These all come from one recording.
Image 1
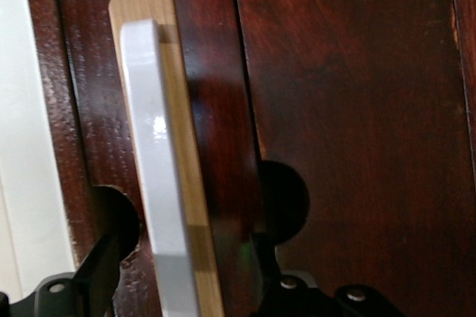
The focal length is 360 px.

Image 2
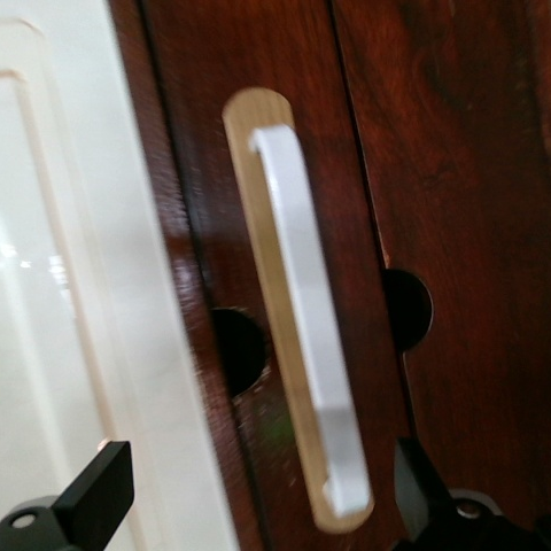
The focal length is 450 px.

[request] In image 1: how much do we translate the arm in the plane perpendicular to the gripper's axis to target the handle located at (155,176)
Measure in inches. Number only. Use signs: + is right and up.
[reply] (-0.3, 1.3)
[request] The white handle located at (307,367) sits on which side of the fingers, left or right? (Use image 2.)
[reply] right
